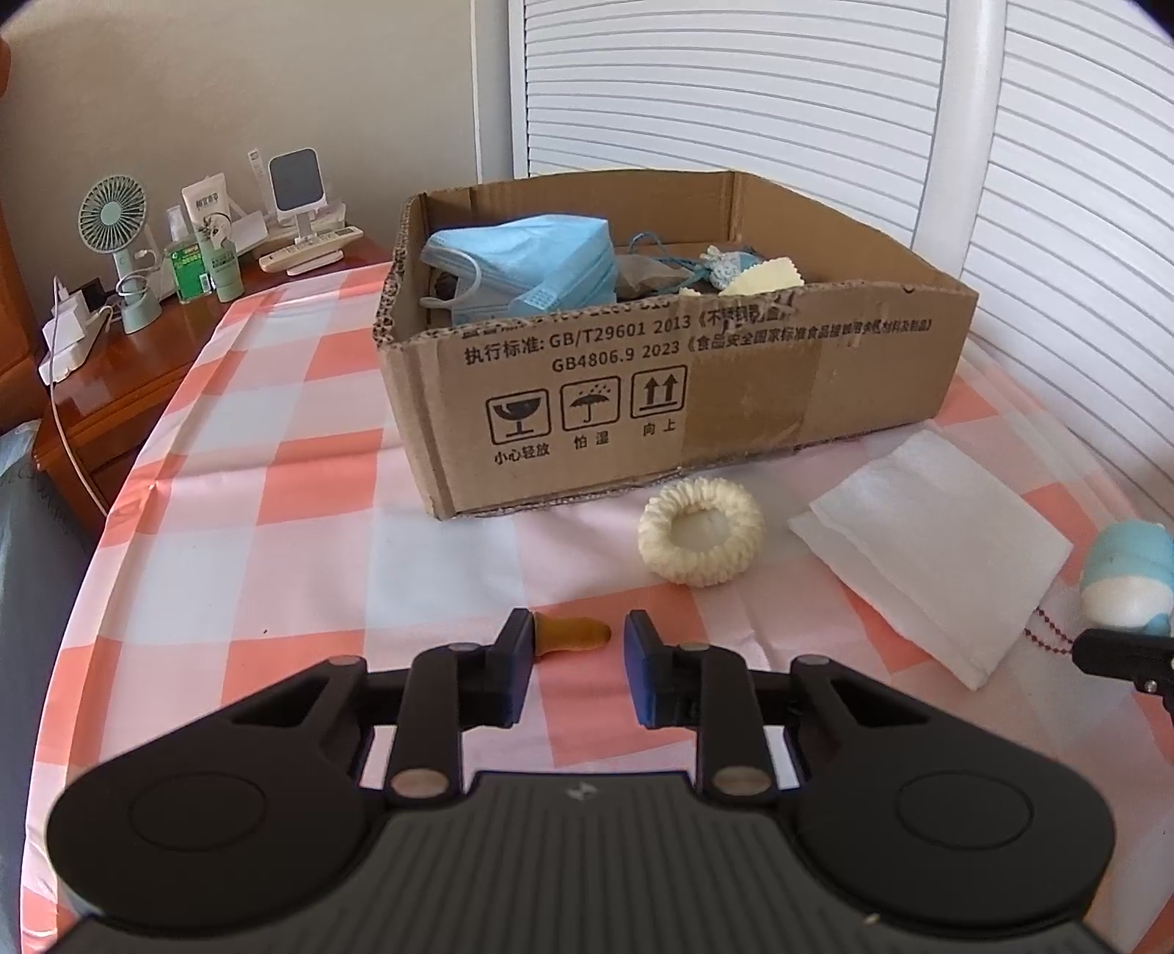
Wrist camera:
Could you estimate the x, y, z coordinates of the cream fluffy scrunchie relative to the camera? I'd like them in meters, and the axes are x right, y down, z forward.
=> 0.038, 0.025, 0.176
